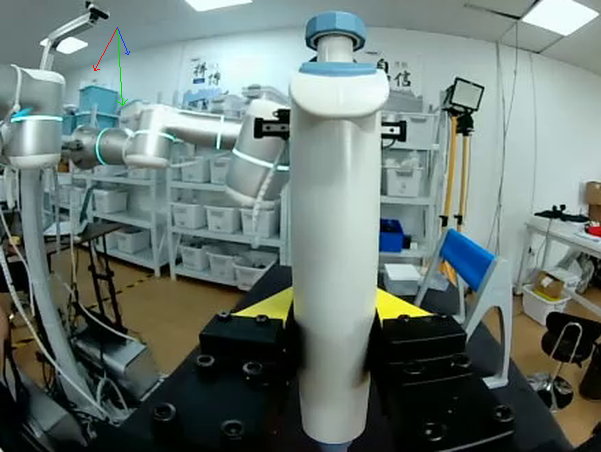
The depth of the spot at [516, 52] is 201 cm.
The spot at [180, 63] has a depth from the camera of 281 cm.
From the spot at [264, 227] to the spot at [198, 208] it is 65 cm.
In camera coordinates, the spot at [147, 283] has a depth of 249 cm.
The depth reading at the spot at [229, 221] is 244 cm.
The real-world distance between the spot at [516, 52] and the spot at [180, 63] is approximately 384 cm.
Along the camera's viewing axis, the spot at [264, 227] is 241 cm out.
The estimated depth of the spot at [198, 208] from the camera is 250 cm.
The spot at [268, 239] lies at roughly 239 cm from the camera.
